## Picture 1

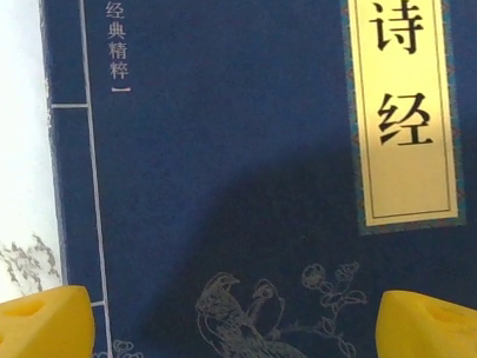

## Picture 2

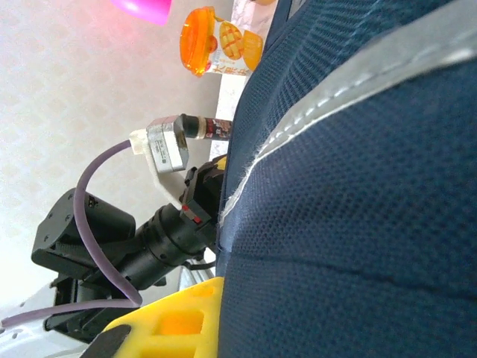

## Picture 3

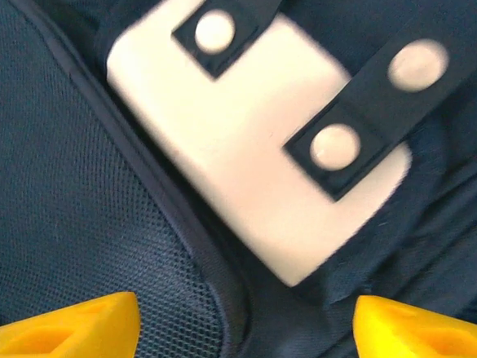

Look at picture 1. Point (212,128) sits 12.2 cm from the camera.
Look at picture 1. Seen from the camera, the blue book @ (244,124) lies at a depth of 12.5 cm.
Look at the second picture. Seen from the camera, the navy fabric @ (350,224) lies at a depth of 5.0 cm.
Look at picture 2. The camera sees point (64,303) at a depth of 29.3 cm.
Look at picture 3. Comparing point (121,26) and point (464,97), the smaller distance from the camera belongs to point (464,97).
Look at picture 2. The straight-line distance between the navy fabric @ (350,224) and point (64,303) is 33.2 cm.
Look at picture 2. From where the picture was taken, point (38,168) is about 57.8 cm away.
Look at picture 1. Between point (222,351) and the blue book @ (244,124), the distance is 6.1 cm.
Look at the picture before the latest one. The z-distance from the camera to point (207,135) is 50.0 cm.
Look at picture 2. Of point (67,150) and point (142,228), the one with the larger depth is point (67,150).
